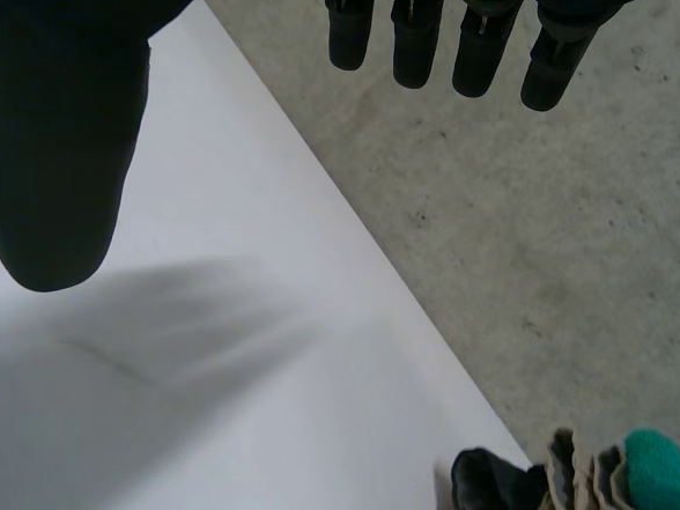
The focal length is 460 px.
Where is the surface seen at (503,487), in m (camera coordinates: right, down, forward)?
(0.110, 0.156, 0.308)

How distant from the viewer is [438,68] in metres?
0.629

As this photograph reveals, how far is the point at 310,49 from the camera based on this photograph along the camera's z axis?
0.694 m

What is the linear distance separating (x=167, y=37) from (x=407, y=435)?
0.476 metres

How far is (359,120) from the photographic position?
67.6 cm

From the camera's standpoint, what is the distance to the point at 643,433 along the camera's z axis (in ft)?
1.073

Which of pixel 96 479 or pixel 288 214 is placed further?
pixel 288 214

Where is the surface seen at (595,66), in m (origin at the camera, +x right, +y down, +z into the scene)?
(0.316, -0.234, 0.562)

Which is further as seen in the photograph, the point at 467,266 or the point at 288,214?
the point at 467,266

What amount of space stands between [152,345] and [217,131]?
0.280 m

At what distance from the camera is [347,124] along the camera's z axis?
683mm

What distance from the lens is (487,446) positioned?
523mm

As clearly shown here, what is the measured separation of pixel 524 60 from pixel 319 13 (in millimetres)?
308

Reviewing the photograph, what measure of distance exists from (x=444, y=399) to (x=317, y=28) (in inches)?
21.94

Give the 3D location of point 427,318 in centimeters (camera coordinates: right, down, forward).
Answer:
(12.3, 9.0, 65.1)

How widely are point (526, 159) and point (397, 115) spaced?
18.8cm

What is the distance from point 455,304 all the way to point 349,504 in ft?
1.372

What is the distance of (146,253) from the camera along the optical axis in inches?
10.22

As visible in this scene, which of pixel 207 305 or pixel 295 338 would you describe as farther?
pixel 295 338

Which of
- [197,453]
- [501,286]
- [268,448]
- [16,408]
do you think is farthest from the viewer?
[501,286]

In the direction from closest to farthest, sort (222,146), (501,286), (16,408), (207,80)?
1. (16,408)
2. (222,146)
3. (207,80)
4. (501,286)

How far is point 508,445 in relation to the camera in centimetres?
59.1

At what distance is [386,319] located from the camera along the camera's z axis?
0.509 metres
